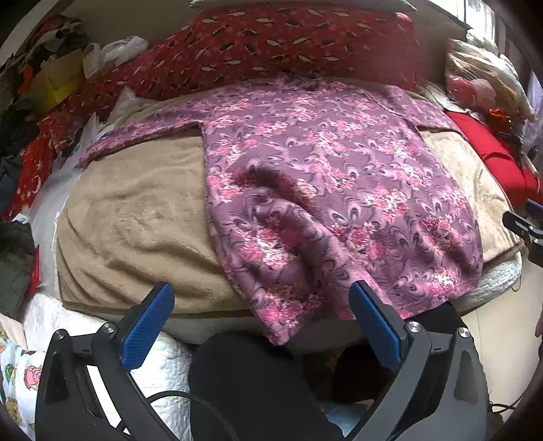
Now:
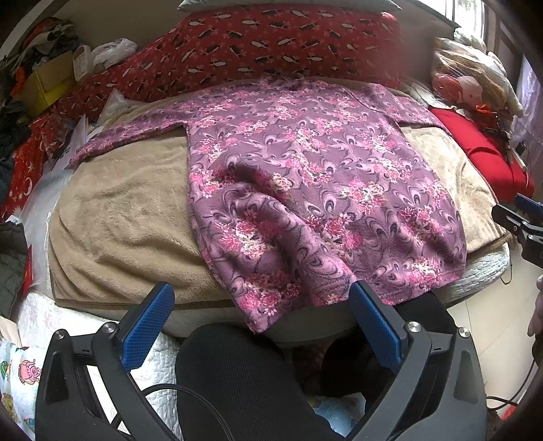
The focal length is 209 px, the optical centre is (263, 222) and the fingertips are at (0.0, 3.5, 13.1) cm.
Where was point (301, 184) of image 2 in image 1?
[325, 190]
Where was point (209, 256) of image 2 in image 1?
[229, 266]
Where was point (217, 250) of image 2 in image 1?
[238, 259]
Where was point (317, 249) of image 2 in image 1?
[345, 261]
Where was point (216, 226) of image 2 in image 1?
[237, 234]
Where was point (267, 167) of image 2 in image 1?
[291, 172]
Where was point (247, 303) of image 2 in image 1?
[269, 315]
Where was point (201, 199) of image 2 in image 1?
[221, 204]
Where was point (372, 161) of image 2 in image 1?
[394, 167]
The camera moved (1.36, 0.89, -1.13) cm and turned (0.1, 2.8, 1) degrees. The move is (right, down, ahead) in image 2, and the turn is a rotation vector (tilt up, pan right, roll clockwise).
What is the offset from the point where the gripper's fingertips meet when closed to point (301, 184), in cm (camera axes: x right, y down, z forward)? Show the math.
In image 1: (325, 190)
Lens distortion: too large to triangulate
Estimated depth ≈ 24.5 cm
Right of the camera ≈ 4.6 cm
Down from the camera ≈ -4.5 cm
Offset = (right, down, depth) - fingertips = (4.6, -4.5, 24.5) - (0.0, 3.5, 13.1) = (4.6, -8.0, 11.4) cm
Would the fingertips close on that exact spot? no
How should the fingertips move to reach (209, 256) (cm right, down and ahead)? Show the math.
In image 1: (229, 266)
Lens distortion: small
Corrected for the turn = (229, 266) rotated by (-0.1, -2.8, -1) degrees = (219, 267)
Disparity in y = 267 - 256 = 11 px
Pixels from centre = 267 - 222 = 45 px
Depth = (focal length × move down - pixels from centre × move ahead) / disparity = (209 × 0.89 - 45 × (-1.13)) / 11 = (186.01 - (-50.85)) / 11 = 236.86 / 11 = 21.5 cm
Right of the camera ≈ -5.7 cm
Down from the camera ≈ 3.7 cm
Offset = (right, down, depth) - fingertips = (-5.7, 3.7, 21.5) - (0.0, 3.5, 13.1) = (-5.7, 0.2, 8.4) cm
Would the fingertips close on that exact spot? no
